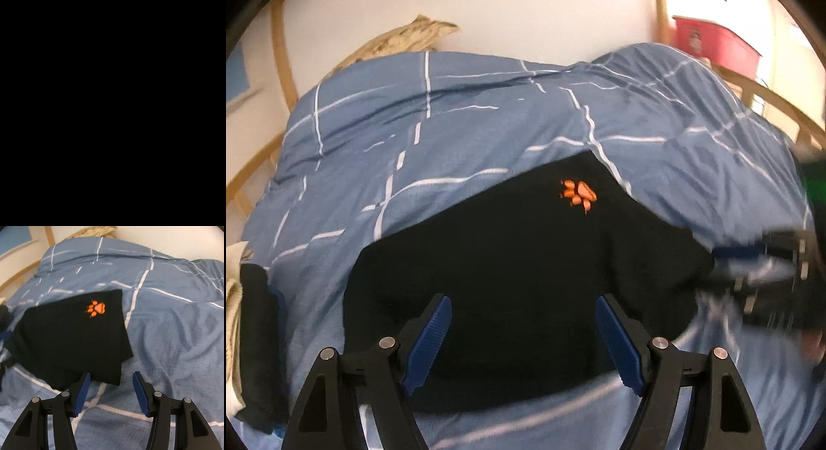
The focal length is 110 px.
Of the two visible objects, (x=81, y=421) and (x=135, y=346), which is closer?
(x=81, y=421)

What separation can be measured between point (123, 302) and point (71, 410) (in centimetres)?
23.0

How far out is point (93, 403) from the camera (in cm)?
11.5

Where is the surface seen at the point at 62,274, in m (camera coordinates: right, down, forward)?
(-0.243, -0.323, 0.428)

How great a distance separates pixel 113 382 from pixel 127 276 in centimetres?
28.0

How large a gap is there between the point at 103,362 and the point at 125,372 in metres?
0.034

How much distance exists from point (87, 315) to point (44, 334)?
0.102 m

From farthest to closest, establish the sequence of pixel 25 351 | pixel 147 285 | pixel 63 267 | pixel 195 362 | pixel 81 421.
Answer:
pixel 63 267
pixel 147 285
pixel 25 351
pixel 195 362
pixel 81 421

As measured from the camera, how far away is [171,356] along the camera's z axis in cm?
14.2

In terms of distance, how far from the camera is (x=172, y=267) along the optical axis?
33.4 cm

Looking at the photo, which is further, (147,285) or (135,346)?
(147,285)

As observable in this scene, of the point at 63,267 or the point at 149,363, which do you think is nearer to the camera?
the point at 149,363

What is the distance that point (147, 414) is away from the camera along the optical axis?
0.060 m

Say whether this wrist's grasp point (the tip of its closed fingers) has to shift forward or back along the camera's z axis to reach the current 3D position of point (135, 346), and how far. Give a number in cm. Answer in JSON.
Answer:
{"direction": "forward", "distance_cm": 4.1}

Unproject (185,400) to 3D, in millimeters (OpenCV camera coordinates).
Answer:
(60, 49, 59)

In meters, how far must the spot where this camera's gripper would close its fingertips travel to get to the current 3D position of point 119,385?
0.020

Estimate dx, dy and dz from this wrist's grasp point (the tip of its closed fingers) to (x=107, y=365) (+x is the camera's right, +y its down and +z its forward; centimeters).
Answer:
(-0.6, -0.7, 2.0)

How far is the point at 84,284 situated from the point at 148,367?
0.986ft

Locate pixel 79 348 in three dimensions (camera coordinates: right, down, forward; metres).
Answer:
(-0.052, 0.017, 0.168)

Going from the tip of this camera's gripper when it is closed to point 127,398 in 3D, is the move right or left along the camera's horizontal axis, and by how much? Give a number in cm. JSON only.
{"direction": "right", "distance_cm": 2.0}

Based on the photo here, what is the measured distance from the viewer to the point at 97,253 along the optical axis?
48.6 centimetres

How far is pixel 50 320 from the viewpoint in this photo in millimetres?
221

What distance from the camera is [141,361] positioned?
0.147m

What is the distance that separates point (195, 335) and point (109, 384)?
17.3 cm

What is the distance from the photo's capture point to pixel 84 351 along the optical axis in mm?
164

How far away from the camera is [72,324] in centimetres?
20.5

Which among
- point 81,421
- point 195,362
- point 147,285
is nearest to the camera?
point 81,421
